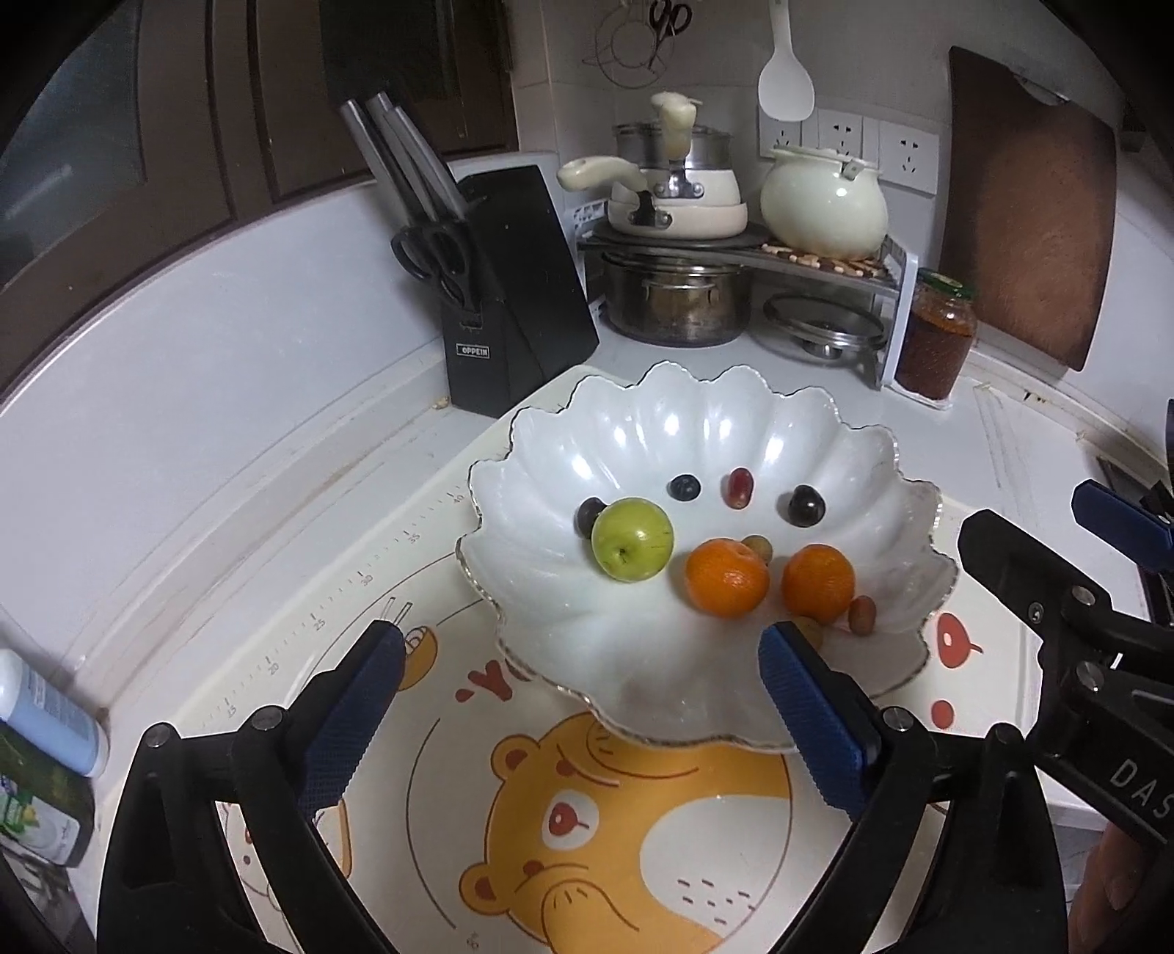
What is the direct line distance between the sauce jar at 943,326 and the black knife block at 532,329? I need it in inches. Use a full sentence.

From the sauce jar at 943,326 to the black knife block at 532,329 it is 17.8 in.

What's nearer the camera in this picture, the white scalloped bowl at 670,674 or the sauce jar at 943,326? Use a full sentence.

Of the sauce jar at 943,326 and the white scalloped bowl at 670,674, the one nearer the lens is the white scalloped bowl.

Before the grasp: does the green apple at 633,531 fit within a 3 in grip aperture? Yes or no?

yes

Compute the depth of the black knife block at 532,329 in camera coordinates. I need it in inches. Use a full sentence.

The black knife block at 532,329 sits 15.8 in from the camera.

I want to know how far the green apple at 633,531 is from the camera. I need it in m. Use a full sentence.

The green apple at 633,531 lies at roughly 0.248 m from the camera.

